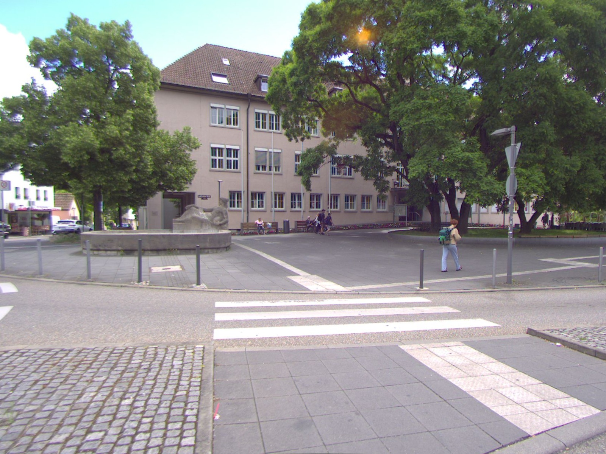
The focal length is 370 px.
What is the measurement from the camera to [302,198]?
35391mm

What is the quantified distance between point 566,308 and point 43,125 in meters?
23.7

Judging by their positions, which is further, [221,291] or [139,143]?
[139,143]

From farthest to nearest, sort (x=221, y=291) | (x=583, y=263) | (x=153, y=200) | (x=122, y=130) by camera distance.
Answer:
(x=153, y=200), (x=122, y=130), (x=583, y=263), (x=221, y=291)

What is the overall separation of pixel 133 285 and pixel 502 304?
7743 mm

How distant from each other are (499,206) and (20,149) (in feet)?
87.1

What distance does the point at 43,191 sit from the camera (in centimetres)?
4820

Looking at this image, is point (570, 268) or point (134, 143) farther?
point (134, 143)

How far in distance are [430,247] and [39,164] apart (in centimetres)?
1994

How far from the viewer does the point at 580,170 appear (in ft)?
54.8

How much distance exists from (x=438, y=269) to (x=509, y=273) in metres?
1.99

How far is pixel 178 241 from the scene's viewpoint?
1394 centimetres

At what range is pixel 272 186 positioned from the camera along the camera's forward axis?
3413 cm

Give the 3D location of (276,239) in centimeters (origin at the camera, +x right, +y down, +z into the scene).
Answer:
(-133, 62, 1895)

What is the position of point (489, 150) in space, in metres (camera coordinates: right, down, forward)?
(11.49, -4.55, 22.35)

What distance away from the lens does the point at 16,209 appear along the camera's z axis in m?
42.8

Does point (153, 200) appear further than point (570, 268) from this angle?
Yes

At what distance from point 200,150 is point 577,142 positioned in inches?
1029

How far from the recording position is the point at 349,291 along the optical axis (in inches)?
321

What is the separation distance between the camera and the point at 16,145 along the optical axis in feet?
62.7

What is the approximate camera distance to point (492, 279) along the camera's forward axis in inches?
370

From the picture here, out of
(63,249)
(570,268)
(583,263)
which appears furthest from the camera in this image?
(63,249)

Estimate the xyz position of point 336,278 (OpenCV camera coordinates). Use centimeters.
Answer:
(88, 127, 952)
